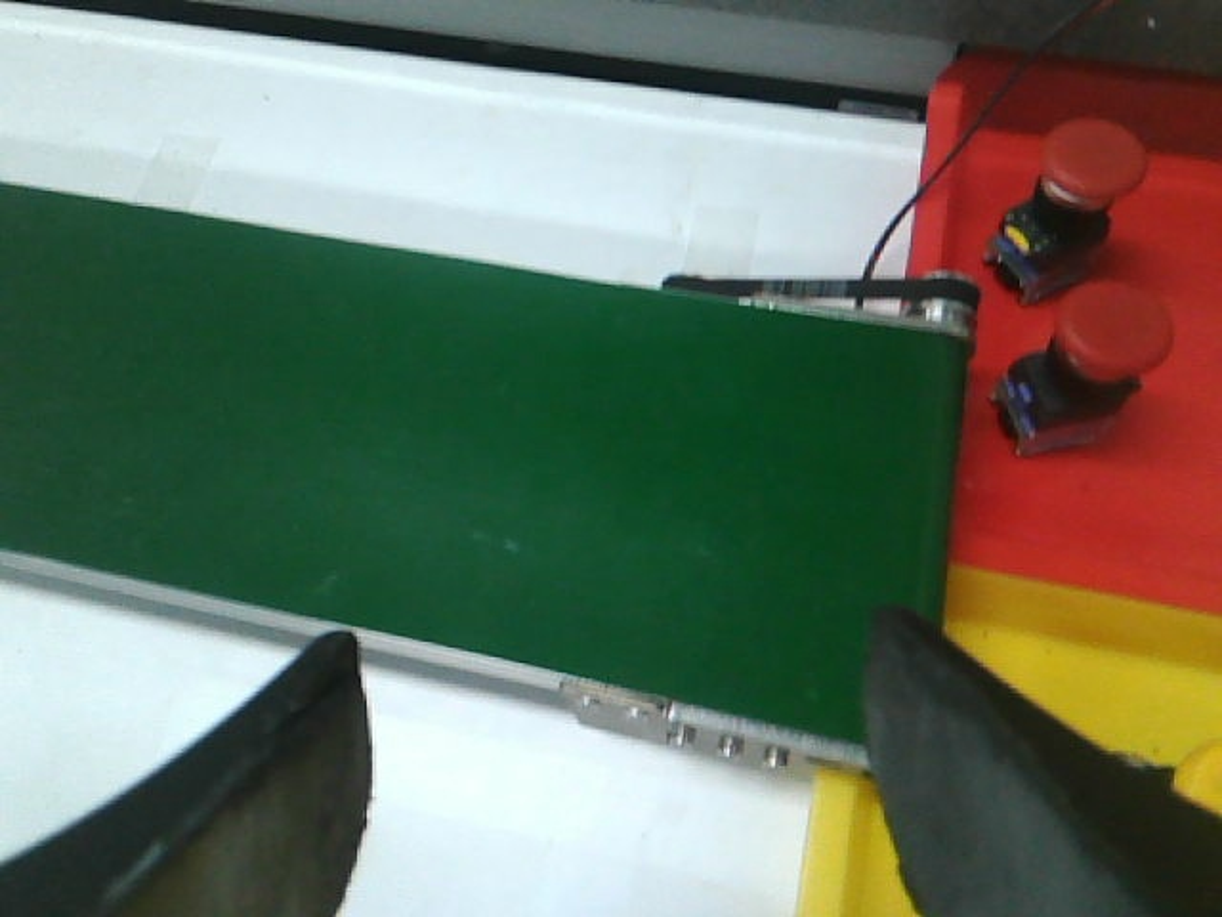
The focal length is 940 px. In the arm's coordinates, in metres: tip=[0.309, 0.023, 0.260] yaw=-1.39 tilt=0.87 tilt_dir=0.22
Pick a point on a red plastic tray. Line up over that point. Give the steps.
Red plastic tray: at (1117, 514)
Going straight down, the gripper lands at: (660, 868)
Offset right in the picture ≈ 0.183 m
Offset up in the picture ≈ 0.121 m
Picture right, in the arm's axes = (cos(yaw), sin(yaw)) = (cos(-1.39), sin(-1.39)) = (0.180, -0.984)
Picture up, in the arm's axes = (-sin(yaw), cos(yaw)) = (0.984, 0.180)
Move = offset right × picture right + offset up × picture up = 0.183 × (0.180, -0.984) + 0.121 × (0.984, 0.180) = (0.152, -0.158) m
Goal = tip + move = (0.309, 0.023) + (0.152, -0.158) = (0.461, -0.135) m
Length of the move = √(0.152² + (-0.158)²) = 0.219 m
Lined up before moving (within 0.02 m)? 0.219 ≥ 0.02, so no
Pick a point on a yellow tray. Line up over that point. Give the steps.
Yellow tray: at (1127, 669)
Going straight down, the gripper lands at: (660, 868)
Offset right in the picture ≈ 0.171 m
Offset up in the picture ≈ 0.062 m
Picture right, in the arm's axes = (cos(yaw), sin(yaw)) = (cos(-1.39), sin(-1.39)) = (0.180, -0.984)
Picture up, in the arm's axes = (-sin(yaw), cos(yaw)) = (0.984, 0.180)
Move = offset right × picture right + offset up × picture up = 0.171 × (0.180, -0.984) + 0.062 × (0.984, 0.180) = (0.092, -0.157) m
Goal = tip + move = (0.309, 0.023) + (0.092, -0.157) = (0.401, -0.134) m
Length of the move = √(0.092² + (-0.157)²) = 0.182 m
Lined up before moving (within 0.02 m)? 0.182 ≥ 0.02, so no
